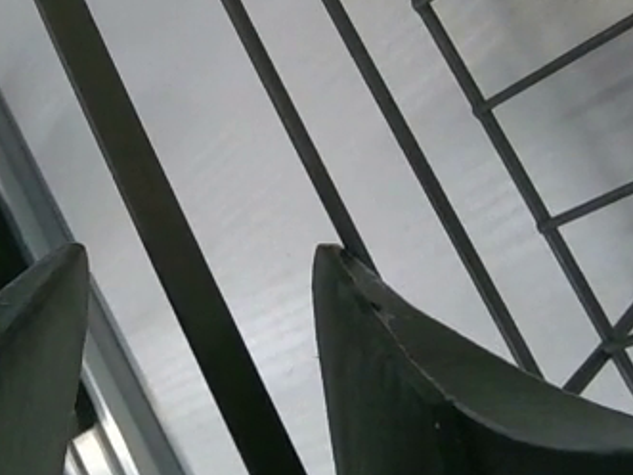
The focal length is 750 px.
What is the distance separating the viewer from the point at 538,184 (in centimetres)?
20.1

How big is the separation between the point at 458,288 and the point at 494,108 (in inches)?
2.09

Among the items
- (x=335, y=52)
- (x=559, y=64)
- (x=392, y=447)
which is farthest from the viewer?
(x=335, y=52)

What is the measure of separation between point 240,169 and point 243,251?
0.099 ft

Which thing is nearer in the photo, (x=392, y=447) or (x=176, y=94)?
(x=392, y=447)

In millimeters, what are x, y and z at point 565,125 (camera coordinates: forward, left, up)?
(193, -61, 28)

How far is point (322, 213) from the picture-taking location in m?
0.244

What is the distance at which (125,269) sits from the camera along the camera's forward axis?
0.313 metres

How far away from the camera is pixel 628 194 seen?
188 mm

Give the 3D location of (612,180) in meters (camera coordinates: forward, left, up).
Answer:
(0.190, -0.071, 0.014)

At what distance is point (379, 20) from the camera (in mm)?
213

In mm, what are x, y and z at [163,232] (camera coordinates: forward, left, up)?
(109, 23, 1)

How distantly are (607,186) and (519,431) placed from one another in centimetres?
13.9

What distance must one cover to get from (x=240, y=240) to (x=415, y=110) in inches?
3.38

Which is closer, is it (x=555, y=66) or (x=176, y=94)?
(x=555, y=66)

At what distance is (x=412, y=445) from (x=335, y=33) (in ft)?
0.526

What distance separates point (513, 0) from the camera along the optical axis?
190mm

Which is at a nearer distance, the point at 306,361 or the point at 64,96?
the point at 306,361

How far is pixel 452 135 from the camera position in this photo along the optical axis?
0.210 m

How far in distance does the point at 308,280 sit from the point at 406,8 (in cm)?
9.5

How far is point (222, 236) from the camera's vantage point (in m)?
0.273

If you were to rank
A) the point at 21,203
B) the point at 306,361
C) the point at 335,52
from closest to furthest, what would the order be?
1. the point at 335,52
2. the point at 306,361
3. the point at 21,203

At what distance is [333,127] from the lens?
232 mm
